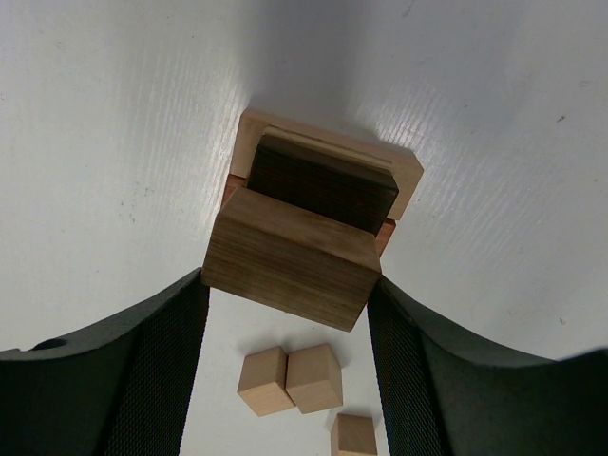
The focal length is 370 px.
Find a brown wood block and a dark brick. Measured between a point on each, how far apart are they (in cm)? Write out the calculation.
Brown wood block: pixel (290, 272), depth ≈ 13.1 cm
Dark brick: pixel (323, 180), depth ≈ 14.8 cm
Difference in the image plane ≈ 3.6 cm
Depth difference = 14.8 − 13.1 = 1.7 cm
Straight-line distance = √(difference in the image plane² + depth difference²) = √(3.6² + 1.7²) = 4.0 cm
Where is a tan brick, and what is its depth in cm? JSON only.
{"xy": [408, 176], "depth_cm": 17.4}
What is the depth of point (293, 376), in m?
0.243
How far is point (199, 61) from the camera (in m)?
0.166
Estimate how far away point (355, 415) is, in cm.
29.8
